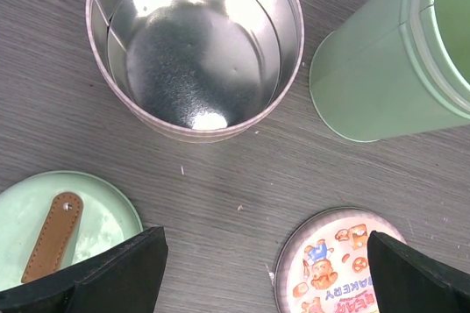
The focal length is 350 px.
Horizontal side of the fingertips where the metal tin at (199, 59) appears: left
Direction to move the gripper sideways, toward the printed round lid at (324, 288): right.
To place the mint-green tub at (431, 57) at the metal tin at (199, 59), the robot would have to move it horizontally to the left in the image.
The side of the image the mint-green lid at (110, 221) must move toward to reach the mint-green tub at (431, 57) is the right.
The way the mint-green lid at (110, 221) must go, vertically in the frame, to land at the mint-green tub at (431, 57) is up.
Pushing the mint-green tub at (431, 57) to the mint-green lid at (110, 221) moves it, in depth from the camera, farther
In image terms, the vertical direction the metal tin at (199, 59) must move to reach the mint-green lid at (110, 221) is down.
